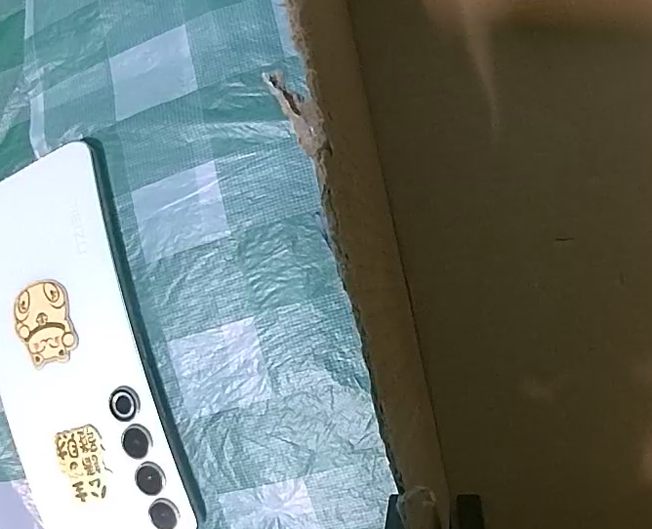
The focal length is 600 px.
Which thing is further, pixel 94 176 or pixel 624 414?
pixel 94 176

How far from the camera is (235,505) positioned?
0.687 ft

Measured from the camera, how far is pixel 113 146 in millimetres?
224

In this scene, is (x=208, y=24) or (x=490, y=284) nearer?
(x=490, y=284)

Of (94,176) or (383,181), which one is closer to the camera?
(383,181)

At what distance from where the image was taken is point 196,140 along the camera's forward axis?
218 mm

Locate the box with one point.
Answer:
(324, 109)

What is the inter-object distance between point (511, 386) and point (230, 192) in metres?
0.120

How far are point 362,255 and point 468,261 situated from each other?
3.84 inches

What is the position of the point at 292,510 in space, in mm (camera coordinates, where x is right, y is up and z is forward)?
(-14, -89, 206)

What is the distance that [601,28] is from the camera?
192mm

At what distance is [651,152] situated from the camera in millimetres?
187

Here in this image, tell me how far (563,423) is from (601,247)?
0.063 m

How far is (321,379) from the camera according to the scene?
0.676 feet

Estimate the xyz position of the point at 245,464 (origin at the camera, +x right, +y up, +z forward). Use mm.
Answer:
(-31, -72, 209)

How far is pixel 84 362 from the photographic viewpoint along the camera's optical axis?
0.713ft

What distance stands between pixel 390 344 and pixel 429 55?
0.125m

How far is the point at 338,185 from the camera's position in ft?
0.330
